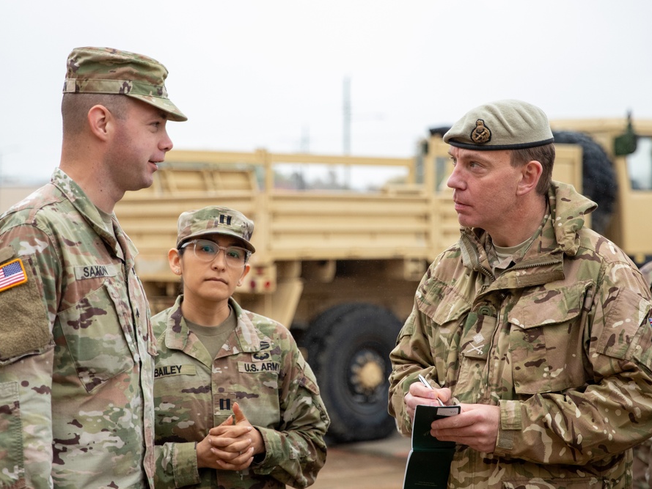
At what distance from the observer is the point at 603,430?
2137 mm

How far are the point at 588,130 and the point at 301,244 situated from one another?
3.10 metres

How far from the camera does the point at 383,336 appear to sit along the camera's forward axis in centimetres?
650

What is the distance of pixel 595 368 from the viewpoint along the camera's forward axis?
219 cm

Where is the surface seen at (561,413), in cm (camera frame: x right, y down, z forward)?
(62, 45, 217)

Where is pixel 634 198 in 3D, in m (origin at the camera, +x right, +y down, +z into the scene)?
(2.71, -0.41, 7.25)

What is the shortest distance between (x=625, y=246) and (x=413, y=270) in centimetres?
211

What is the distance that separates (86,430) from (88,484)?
0.41 ft

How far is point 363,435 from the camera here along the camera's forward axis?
21.2ft

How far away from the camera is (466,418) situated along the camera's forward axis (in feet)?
7.09

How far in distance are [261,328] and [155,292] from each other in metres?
3.72

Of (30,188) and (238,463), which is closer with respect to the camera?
(238,463)

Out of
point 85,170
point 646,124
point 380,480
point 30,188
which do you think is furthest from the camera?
point 30,188

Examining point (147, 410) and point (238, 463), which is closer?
point (147, 410)

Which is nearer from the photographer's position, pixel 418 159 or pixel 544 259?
pixel 544 259

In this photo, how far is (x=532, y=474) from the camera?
2.24 m

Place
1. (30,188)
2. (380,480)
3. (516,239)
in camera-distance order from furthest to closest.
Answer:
(30,188), (380,480), (516,239)

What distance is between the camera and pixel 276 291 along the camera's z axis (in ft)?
19.9

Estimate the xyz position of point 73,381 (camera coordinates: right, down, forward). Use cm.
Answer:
(-59, 32, 190)

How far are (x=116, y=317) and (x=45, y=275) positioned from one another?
0.23 m

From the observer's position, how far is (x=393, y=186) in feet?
24.4

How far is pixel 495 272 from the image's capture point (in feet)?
7.94

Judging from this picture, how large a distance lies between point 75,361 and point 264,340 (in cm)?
106
